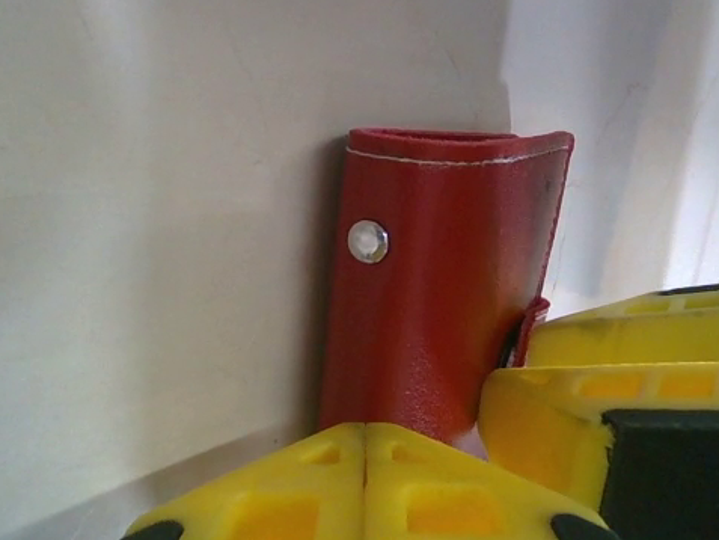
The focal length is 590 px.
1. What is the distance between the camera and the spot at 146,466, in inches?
around 3.3 in
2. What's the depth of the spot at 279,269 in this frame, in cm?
around 9.4 cm
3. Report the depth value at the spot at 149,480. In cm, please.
around 8.6 cm
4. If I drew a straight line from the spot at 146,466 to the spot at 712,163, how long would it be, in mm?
around 389 mm
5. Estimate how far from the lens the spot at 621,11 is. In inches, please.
around 7.1 in
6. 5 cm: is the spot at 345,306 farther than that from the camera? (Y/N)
Y
